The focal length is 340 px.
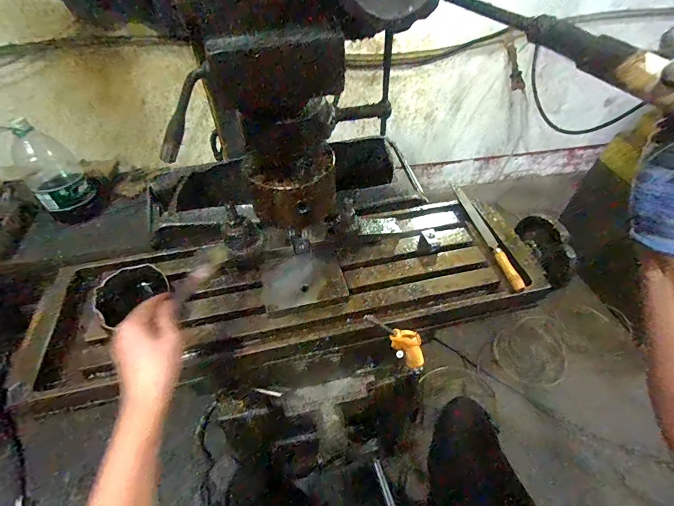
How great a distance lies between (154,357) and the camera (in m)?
0.35

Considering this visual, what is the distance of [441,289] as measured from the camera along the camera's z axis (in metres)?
0.56

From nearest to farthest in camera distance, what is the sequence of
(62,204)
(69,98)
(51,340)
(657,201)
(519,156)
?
(657,201)
(51,340)
(62,204)
(69,98)
(519,156)

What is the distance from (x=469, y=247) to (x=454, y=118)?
1466mm

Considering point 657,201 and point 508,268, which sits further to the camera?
point 508,268

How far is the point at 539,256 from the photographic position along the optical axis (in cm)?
68.1

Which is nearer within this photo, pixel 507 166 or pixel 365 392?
pixel 365 392

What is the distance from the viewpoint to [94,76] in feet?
4.60

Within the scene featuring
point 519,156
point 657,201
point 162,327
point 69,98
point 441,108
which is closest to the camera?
point 657,201

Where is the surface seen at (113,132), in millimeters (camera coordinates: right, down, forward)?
(-997, -540, 1545)

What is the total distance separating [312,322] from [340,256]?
12.3 centimetres

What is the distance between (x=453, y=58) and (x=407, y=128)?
365 millimetres

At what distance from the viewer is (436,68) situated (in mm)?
1628

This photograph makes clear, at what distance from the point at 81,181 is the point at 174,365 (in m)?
1.29

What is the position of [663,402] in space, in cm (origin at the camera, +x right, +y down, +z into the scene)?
(28.3, 12.9, 29.7)

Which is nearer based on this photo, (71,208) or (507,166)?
(71,208)

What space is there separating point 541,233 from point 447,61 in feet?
4.19

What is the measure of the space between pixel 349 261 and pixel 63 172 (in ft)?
4.14

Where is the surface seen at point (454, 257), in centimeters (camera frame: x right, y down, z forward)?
(20.8, 0.8, 60.7)

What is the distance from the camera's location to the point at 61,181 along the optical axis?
125.4cm

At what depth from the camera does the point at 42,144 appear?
119.0cm

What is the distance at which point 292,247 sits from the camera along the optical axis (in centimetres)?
57.5

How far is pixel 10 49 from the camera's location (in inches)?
49.22
